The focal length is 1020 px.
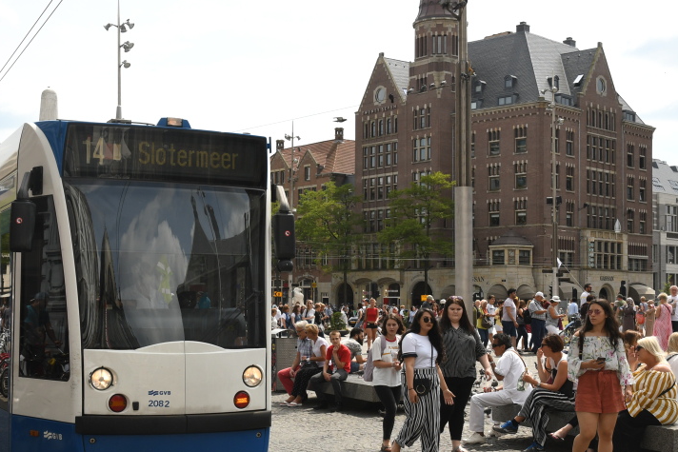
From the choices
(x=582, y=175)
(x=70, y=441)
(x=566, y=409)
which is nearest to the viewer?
(x=70, y=441)

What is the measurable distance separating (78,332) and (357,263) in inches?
2793

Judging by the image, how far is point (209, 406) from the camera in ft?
25.2

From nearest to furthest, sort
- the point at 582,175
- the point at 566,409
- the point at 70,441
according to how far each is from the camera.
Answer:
1. the point at 70,441
2. the point at 566,409
3. the point at 582,175

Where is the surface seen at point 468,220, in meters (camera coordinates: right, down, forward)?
(2.00, -0.09, 15.79)

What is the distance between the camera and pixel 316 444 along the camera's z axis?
11.4 m

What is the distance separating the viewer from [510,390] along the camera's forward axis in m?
11.5

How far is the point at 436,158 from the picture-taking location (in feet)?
241

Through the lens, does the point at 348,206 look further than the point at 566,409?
Yes

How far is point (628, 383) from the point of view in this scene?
28.5 ft

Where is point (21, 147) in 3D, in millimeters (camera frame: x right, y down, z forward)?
(-2656, -653, 8543)

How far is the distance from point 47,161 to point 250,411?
2.48 m

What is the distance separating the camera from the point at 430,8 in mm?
73695

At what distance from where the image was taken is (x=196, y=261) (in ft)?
25.5

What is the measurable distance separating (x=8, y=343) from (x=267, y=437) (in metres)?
2.26

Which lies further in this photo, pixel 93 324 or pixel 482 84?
pixel 482 84

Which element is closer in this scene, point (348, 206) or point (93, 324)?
point (93, 324)

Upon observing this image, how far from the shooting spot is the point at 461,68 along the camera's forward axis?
15928mm

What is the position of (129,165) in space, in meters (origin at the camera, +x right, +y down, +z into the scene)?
(-1.63, -0.47, 7.93)

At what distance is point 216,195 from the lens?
811 centimetres

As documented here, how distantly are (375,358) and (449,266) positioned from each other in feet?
206

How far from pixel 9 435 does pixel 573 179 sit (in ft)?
219

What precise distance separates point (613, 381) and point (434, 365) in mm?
1853
